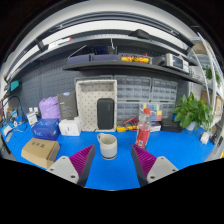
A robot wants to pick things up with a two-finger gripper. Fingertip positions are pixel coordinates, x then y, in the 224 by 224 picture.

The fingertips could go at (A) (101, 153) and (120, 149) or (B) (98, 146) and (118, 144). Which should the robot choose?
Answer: B

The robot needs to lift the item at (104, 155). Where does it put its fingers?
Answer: [[98, 142], [117, 140]]

